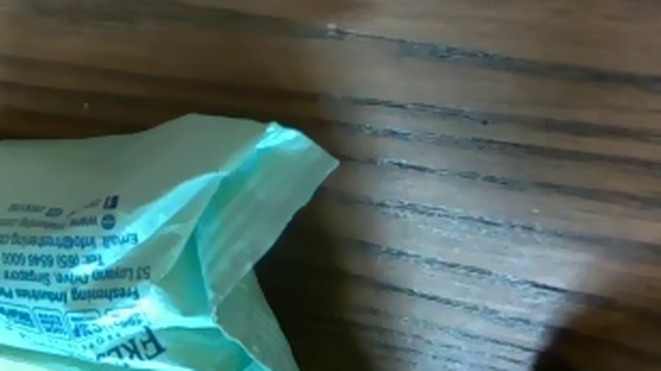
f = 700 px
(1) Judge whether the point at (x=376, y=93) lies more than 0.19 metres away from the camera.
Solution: no
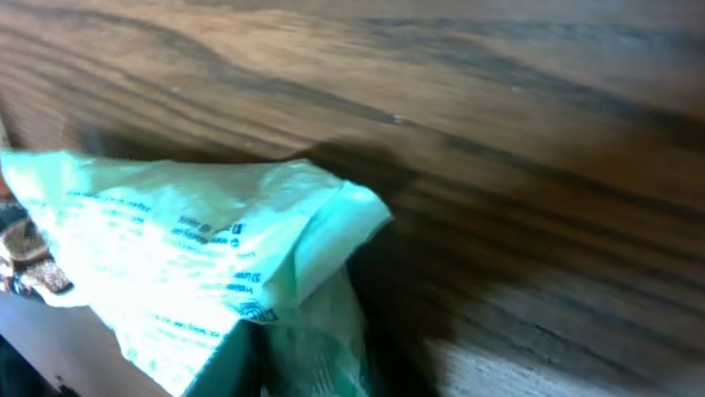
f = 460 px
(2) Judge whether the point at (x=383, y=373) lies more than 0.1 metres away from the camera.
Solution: no
